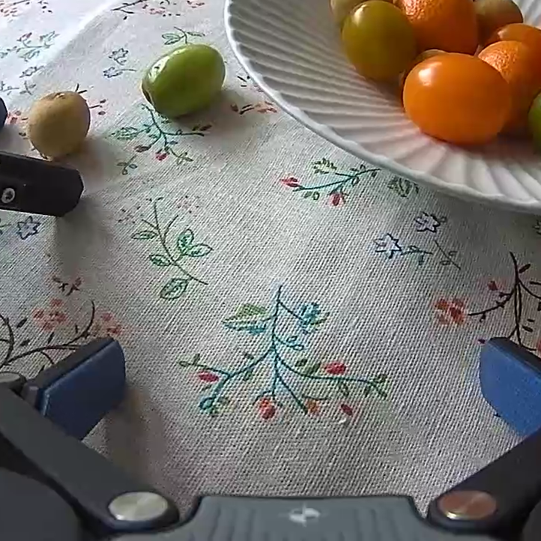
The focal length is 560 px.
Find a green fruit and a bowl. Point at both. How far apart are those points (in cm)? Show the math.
Green fruit: pixel (185, 80), depth ≈ 20.9 cm
Bowl: pixel (307, 80), depth ≈ 18.6 cm
Offset in the image plane ≈ 4.7 cm
Depth offset = 20.9 - 18.6 = 2.3 cm
Distance = √(offset in the image plane² + depth offset²) = √(4.7² + 2.3²) = 5.2 cm
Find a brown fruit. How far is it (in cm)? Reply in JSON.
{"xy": [58, 125], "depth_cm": 19.3}
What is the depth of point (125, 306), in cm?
16.3
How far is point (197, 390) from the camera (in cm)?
14.6
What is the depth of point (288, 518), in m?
0.055
